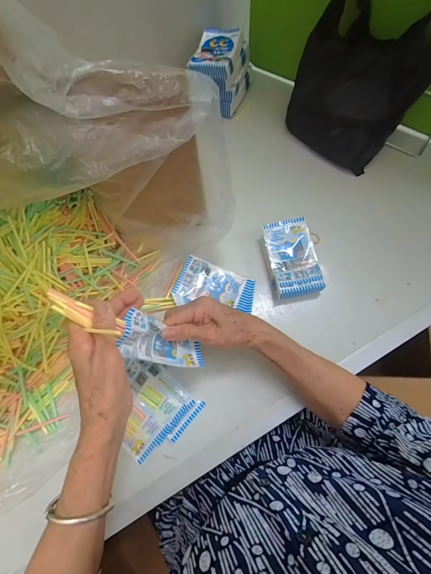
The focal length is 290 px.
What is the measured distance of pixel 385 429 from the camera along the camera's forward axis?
33.1 centimetres

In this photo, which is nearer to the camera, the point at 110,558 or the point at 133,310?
the point at 133,310

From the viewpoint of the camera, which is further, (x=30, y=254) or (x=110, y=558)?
(x=110, y=558)

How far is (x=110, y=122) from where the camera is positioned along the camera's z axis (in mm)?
247

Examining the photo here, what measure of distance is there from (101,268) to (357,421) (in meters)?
0.404

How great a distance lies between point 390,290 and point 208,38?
69.1 centimetres

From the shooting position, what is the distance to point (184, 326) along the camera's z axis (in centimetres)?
34.2

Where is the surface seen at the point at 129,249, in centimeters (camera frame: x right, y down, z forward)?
(-13.5, -5.9, 45.8)

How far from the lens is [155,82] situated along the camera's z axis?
0.224 m

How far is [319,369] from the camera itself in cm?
34.9

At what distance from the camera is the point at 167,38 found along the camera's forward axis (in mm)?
582

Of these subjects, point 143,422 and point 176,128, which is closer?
point 176,128

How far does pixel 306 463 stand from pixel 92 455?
0.222m

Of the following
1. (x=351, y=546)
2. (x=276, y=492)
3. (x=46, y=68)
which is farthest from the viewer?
(x=276, y=492)

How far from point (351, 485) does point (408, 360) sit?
783mm

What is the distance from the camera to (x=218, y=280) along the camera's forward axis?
452 mm

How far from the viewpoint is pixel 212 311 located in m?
0.337

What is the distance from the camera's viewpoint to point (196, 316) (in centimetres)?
33.8

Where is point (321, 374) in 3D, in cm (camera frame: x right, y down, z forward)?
(12.6, 10.5, 34.9)

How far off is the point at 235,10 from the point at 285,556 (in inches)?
29.79

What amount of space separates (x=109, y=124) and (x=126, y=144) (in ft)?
0.067

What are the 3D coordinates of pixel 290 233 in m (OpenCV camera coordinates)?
(0.116, -0.084, 0.452)

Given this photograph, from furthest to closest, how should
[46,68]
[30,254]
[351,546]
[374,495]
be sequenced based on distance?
[30,254], [374,495], [351,546], [46,68]
